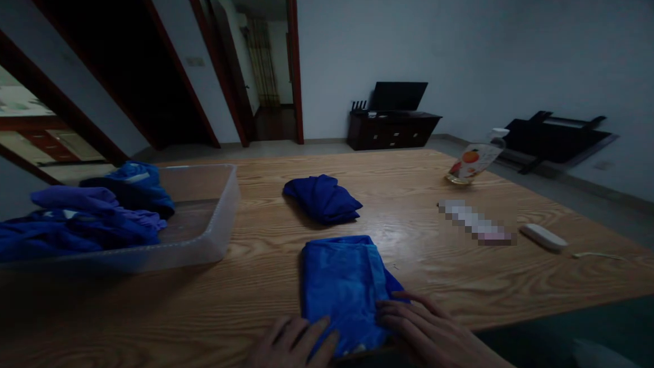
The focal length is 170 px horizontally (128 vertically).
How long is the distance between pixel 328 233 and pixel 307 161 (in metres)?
0.471

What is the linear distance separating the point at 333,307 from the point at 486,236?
1.470 feet

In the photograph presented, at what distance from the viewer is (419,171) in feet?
2.354

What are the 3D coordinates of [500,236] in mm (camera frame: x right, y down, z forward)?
(424, 171, 449)

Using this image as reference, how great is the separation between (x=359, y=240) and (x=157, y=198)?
0.538 metres

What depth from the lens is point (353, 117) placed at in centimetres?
237.5

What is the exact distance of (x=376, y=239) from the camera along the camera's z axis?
15.99 inches

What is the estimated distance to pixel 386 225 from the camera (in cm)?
44.9

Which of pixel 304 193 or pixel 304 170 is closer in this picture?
pixel 304 193

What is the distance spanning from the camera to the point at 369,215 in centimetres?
48.1

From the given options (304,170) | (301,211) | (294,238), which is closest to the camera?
(294,238)

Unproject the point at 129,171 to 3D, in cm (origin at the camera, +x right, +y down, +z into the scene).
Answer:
(-44.7, -3.6, 36.2)

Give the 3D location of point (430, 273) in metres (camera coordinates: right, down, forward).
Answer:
(0.203, 0.233, 0.347)

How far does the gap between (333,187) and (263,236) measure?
0.245m

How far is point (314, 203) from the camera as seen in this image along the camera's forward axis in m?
0.435

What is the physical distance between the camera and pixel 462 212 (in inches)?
19.91

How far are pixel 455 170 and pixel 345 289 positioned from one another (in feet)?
2.031

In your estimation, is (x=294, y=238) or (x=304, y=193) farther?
(x=304, y=193)

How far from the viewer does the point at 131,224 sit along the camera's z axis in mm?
334

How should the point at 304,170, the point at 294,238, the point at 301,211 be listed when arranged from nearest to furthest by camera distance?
the point at 294,238 < the point at 301,211 < the point at 304,170

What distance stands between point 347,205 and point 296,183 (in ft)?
0.567

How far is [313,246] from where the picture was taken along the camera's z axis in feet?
1.085
